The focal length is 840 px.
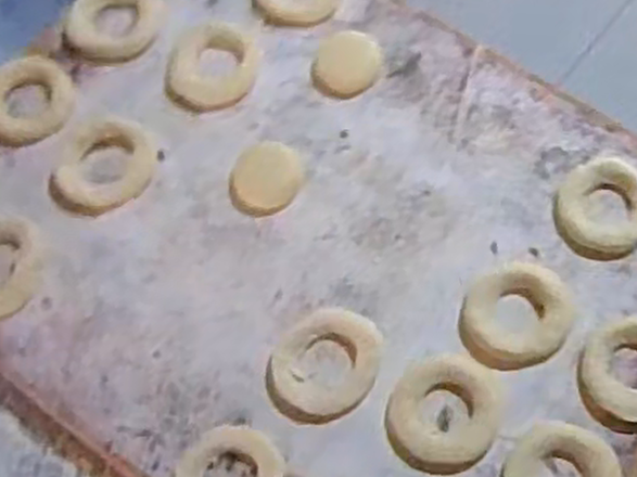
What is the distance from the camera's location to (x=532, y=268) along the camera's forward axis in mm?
586

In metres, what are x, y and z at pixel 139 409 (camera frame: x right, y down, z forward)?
(-0.122, 0.120, 0.622)

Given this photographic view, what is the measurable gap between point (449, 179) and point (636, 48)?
121.4 centimetres

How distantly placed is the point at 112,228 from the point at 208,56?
16.1 cm

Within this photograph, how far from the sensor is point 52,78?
28.69 inches

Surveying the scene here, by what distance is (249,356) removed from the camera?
2.016 ft

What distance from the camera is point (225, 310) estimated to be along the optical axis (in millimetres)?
630

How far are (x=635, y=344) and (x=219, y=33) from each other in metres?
0.419

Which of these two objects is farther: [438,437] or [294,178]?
[294,178]

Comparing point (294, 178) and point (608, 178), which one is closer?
point (608, 178)

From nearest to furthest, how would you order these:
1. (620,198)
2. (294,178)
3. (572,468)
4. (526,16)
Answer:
(572,468) < (620,198) < (294,178) < (526,16)

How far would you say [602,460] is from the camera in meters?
0.534

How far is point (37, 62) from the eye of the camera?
0.728 metres

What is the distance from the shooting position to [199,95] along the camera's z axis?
2.319ft

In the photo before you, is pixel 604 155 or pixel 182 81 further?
pixel 182 81

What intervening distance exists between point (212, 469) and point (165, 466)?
0.111 ft

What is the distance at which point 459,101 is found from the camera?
66.3cm

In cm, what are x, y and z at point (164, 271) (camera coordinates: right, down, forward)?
(-11.0, 2.5, 65.6)

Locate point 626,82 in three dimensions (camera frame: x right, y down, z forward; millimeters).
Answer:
(641, -326, 1675)

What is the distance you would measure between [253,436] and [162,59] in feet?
1.056

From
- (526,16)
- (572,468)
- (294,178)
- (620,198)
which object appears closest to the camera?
(572,468)

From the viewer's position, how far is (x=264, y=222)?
0.653 meters

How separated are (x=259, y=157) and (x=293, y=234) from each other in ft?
0.239
